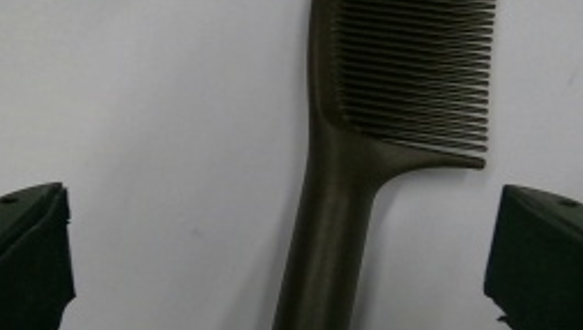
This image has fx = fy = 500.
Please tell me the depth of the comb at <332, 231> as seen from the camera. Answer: It's 13.0 cm away.
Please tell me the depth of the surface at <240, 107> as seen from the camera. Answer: It's 15.4 cm away.
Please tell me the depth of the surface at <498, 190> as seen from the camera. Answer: It's 13.8 cm away.
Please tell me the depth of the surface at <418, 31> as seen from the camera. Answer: It's 14.9 cm away.
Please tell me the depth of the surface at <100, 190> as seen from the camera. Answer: It's 15.2 cm away.
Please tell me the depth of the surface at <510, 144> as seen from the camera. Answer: It's 14.1 cm away.
